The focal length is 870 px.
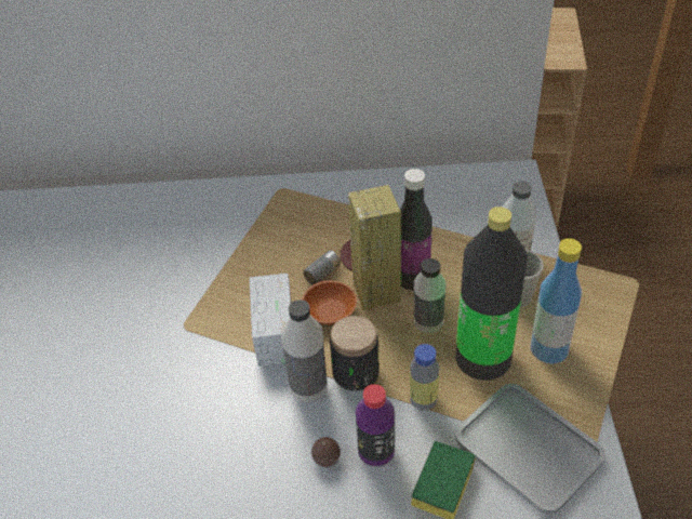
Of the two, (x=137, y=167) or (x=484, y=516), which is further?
(x=137, y=167)

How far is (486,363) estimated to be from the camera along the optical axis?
131.8 cm

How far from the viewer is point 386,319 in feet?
4.728

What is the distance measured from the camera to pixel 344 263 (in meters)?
1.528

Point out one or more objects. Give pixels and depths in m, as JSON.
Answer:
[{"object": "jar", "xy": [355, 353], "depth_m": 1.274}, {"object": "bottle", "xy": [558, 306], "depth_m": 1.268}]

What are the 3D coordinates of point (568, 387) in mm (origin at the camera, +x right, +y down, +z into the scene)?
(339, 196, 1333)

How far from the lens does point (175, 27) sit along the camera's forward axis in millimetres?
1545

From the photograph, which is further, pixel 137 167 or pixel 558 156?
pixel 558 156

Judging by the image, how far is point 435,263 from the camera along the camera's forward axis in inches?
52.78

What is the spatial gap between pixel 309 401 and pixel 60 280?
524mm

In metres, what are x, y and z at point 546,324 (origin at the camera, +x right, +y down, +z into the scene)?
(0.300, 0.098, 1.307)

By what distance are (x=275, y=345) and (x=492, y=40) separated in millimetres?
694

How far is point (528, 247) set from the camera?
1.461 meters

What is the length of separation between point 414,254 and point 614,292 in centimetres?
34.6

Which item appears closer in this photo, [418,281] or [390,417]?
[390,417]

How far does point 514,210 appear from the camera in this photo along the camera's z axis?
140.7cm

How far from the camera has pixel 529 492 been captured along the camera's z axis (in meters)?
1.204

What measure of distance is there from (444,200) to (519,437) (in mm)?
524
